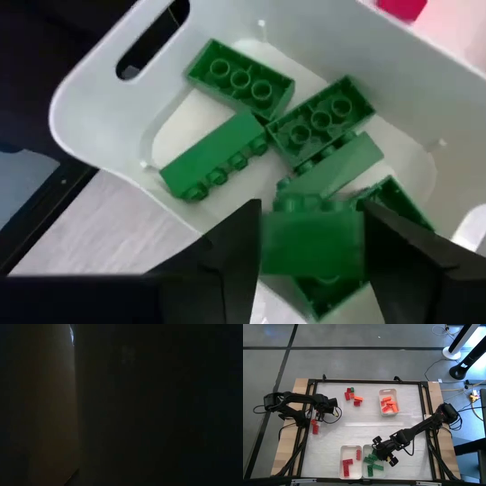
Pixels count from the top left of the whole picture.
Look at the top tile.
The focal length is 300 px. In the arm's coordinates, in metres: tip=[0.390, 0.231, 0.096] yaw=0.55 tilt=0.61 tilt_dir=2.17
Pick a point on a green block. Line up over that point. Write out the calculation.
Green block: pixel (313, 242)
Spot straight below the gripper: (309, 213)
Gap right in the picture ≈ 0.000 m
Gap up in the picture ≈ -0.010 m
Picture right, in the arm's axes = (cos(yaw), sin(yaw)) = (cos(0.55), sin(0.55)) = (0.853, 0.523)
Picture up, in the arm's axes = (-sin(yaw), cos(yaw)) = (-0.523, 0.853)
Move = gap right × picture right + gap up × picture up = 0.000 × (0.853, 0.523) + (-0.010) × (-0.523, 0.853) = (0.005, -0.009) m
Target = tip + move = (0.390, 0.231) + (0.005, -0.009) = (0.395, 0.222) m
Length of the move = √(0.005² + (-0.009)²) = 0.010 m
Lined up already (within 0.02 m)? 0.010 < 0.02, so yes
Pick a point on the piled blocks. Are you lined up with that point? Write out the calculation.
Piled blocks: pixel (265, 122)
Spot straight below the gripper: (309, 213)
Gap right in the picture ≈ -0.023 m
Gap up in the picture ≈ 0.061 m
Picture right, in the arm's axes = (cos(yaw), sin(yaw)) = (cos(0.55), sin(0.55)) = (0.853, 0.523)
Picture up, in the arm's axes = (-sin(yaw), cos(yaw)) = (-0.523, 0.853)
Move = gap right × picture right + gap up × picture up = -0.023 × (0.853, 0.523) + 0.061 × (-0.523, 0.853) = (-0.052, 0.040) m
Target = tip + move = (0.390, 0.231) + (-0.052, 0.040) = (0.338, 0.271) m
Length of the move = √((-0.052)² + 0.040²) = 0.066 m
Lined up (within 0.02 m)? 0.066 ≥ 0.02, so no
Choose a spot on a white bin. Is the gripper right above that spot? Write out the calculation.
White bin: pixel (95, 95)
Spot straight below the gripper: (309, 213)
Gap right in the picture ≈ -0.104 m
Gap up in the picture ≈ 0.059 m
Picture right, in the arm's axes = (cos(yaw), sin(yaw)) = (cos(0.55), sin(0.55)) = (0.853, 0.523)
Picture up, in the arm's axes = (-sin(yaw), cos(yaw)) = (-0.523, 0.853)
Move = gap right × picture right + gap up × picture up = -0.104 × (0.853, 0.523) + 0.059 × (-0.523, 0.853) = (-0.120, -0.004) m
Target = tip + move = (0.390, 0.231) + (-0.120, -0.004) = (0.270, 0.227) m
Length of the move = √((-0.120)² + (-0.004)²) = 0.120 m
Lined up (within 0.02 m)? 0.120 ≥ 0.02, so no
